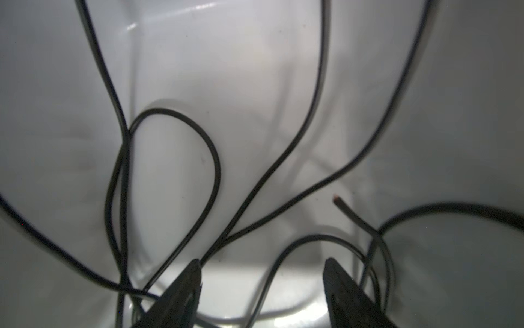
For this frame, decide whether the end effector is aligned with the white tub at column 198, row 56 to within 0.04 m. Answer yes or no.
no
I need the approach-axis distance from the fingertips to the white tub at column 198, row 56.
5.4 cm or so.
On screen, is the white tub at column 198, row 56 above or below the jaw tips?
The white tub at column 198, row 56 appears above the jaw tips in the 2D image.
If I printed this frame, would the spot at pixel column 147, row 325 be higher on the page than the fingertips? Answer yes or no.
No.
